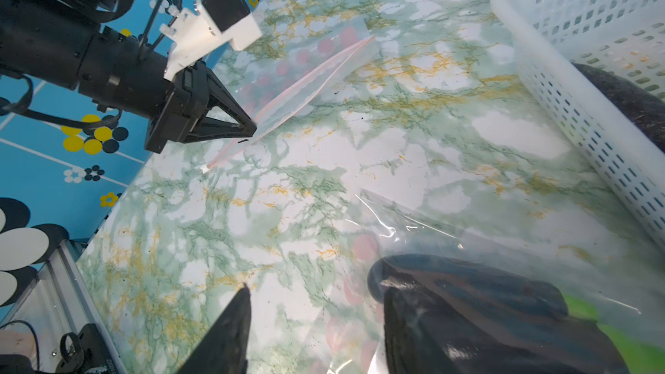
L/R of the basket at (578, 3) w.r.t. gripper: Right
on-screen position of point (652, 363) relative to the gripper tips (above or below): Below
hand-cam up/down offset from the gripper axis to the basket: 0.100m up
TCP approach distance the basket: 0.231m
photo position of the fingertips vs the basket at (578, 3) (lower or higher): Lower
